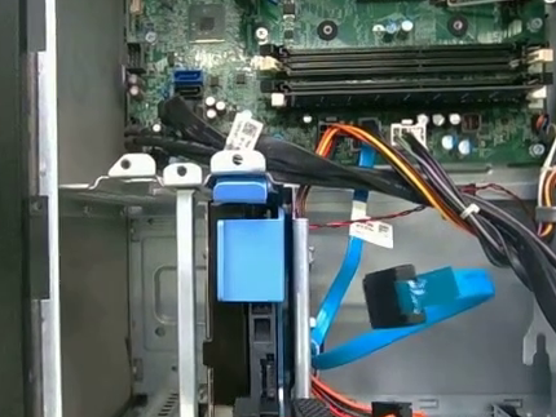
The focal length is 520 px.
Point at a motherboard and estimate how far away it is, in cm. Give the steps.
Pixel: (308, 20)
Edge pixels: (127, 37), (545, 37)
Apparent size = 545 - 127 = 418 px
Physical size: about 24.3 cm
Distance from the camera = focal length * physical size / apparent size = 520 * 24.3 / 418 = 30.2 cm
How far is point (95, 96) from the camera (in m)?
0.243
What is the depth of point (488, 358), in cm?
31.1
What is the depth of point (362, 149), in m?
0.264
